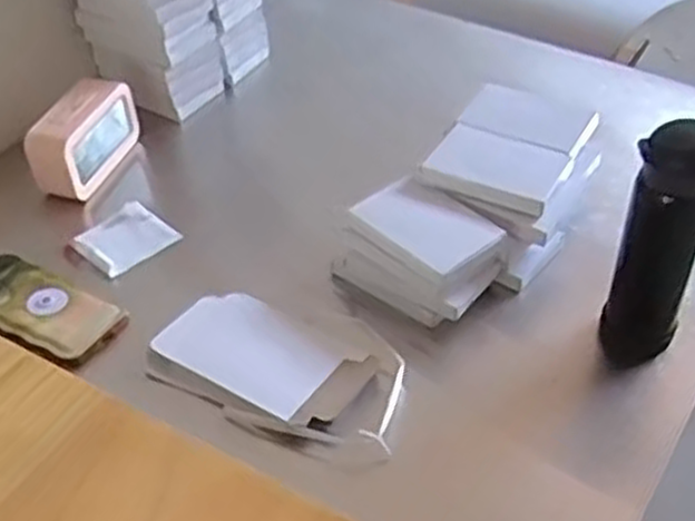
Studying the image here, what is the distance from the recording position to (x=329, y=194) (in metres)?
1.202

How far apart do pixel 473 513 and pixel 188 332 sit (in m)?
0.302

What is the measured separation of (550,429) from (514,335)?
0.099 metres

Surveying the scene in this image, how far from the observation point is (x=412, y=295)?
819 millimetres

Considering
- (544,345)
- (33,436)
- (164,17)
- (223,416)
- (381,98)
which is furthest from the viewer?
(381,98)

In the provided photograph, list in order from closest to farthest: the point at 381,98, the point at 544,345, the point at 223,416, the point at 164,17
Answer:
the point at 223,416, the point at 544,345, the point at 164,17, the point at 381,98

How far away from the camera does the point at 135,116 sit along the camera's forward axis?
42.02 inches

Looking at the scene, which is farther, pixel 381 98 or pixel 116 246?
pixel 381 98

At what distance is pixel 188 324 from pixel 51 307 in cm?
13.4

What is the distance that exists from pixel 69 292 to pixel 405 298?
31.8cm

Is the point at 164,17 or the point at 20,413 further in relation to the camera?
the point at 164,17

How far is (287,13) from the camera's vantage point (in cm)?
128.2

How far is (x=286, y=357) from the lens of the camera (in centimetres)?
78.8

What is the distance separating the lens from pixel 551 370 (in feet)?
2.731

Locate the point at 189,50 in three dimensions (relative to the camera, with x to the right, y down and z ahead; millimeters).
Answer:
(-182, -242, 1078)

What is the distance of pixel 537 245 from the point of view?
0.833 meters

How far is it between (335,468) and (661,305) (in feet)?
1.056

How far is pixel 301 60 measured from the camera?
3.890ft

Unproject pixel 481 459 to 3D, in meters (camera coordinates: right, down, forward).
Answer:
(0.122, 0.180, 0.774)

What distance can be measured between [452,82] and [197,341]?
23.78 inches

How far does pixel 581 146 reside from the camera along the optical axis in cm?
91.4

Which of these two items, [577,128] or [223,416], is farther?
[577,128]

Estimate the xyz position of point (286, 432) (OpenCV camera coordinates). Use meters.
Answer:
(-0.050, 0.144, 0.725)
